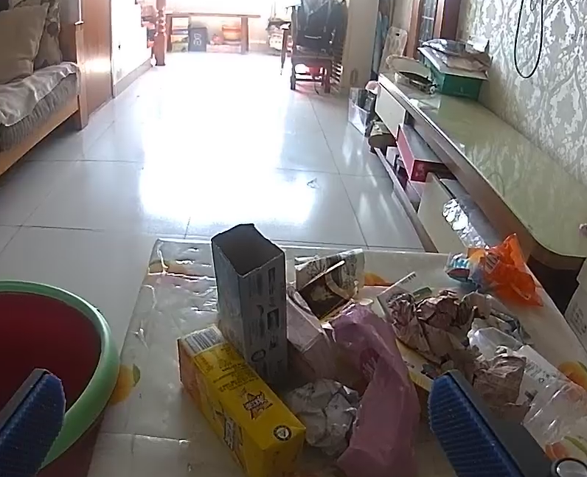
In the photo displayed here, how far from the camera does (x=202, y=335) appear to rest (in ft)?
1.194

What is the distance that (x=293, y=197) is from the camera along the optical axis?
1734 millimetres

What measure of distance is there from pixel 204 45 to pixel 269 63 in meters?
0.906

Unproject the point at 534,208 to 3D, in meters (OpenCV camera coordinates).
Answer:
(0.550, -0.071, 0.927)

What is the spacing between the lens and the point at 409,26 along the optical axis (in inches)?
101.19

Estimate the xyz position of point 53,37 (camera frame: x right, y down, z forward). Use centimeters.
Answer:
(-115.7, -101.2, 185.0)

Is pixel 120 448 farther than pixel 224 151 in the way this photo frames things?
No

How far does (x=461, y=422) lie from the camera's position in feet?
0.305

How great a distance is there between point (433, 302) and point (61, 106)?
2021 mm

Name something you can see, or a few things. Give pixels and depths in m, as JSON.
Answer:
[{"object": "pink bag", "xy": [383, 402], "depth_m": 0.323}, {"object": "yellow box", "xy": [240, 417], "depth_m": 0.297}, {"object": "tall grey carton", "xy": [251, 307], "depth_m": 0.316}]

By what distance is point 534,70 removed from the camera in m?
1.342

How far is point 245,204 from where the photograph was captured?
165.1 cm

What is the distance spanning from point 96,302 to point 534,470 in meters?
1.176

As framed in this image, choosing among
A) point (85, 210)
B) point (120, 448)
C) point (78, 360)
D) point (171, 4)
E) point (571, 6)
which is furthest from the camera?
point (171, 4)

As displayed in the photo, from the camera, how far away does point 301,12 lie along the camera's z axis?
302.3 centimetres

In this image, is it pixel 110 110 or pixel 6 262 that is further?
pixel 110 110

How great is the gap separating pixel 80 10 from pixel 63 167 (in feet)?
3.010

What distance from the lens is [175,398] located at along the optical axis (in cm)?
36.8
